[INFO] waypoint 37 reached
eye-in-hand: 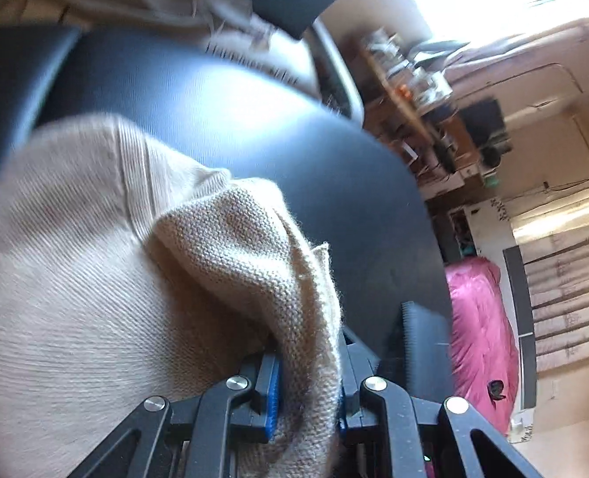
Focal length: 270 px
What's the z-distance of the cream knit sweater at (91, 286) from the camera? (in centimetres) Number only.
11.0

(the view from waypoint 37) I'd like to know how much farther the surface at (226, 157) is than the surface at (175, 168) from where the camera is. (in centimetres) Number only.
10.6

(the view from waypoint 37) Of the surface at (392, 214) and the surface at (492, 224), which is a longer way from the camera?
surface at (492, 224)

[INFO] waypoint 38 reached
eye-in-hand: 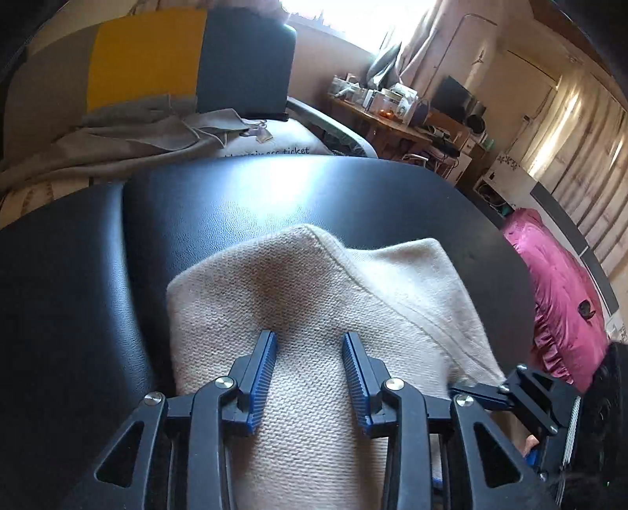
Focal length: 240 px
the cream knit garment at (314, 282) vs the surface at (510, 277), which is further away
surface at (510, 277)

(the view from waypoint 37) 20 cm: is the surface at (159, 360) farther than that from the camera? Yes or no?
No.

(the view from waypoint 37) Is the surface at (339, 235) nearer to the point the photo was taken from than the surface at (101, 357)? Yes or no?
No.

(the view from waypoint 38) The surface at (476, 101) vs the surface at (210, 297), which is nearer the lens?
surface at (210, 297)

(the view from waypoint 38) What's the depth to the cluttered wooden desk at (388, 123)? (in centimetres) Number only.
94.0

